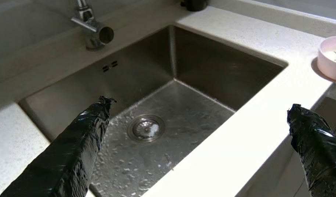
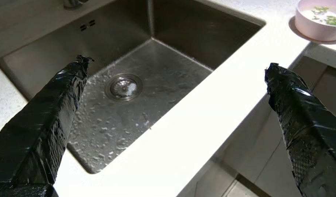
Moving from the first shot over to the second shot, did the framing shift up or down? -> down
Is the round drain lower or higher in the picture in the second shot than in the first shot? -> higher
